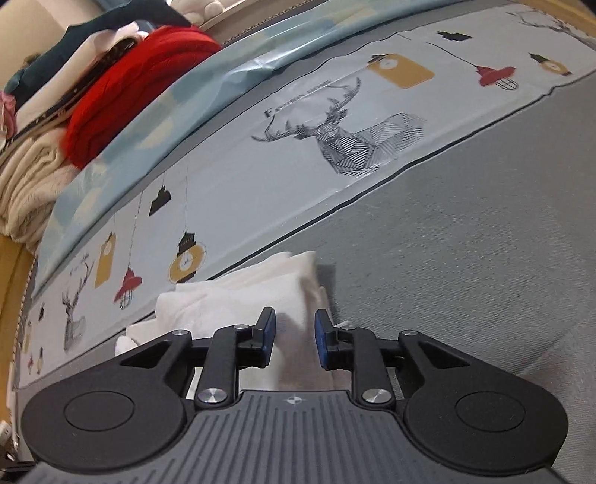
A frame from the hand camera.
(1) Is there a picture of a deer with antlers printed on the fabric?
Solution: Yes, a deer with antlers is printed on the pale strip of the fabric.
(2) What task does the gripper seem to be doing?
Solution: It seems to be picking up or handling a white cloth on the grey cover.
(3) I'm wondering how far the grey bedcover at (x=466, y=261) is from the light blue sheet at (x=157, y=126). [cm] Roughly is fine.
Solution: 70 centimeters.
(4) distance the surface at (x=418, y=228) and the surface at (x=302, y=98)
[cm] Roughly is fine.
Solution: 30 centimeters.
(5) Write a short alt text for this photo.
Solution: A black two-fingered gripper at a crumpled white cloth on a grey cover with a printed border, with piled fabrics behind.
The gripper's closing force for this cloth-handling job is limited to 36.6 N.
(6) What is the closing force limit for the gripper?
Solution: 36.6 N
